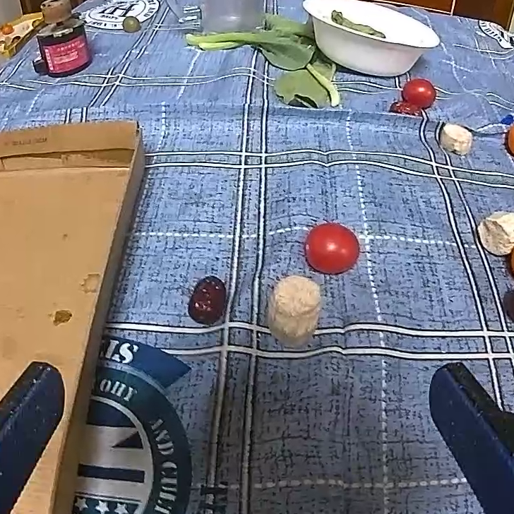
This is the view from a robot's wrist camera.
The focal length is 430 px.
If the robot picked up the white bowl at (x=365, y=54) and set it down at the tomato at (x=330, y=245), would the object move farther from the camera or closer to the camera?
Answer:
Closer.
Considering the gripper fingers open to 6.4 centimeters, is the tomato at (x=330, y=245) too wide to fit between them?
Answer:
No.
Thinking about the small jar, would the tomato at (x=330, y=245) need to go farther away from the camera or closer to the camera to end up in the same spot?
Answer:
Farther.
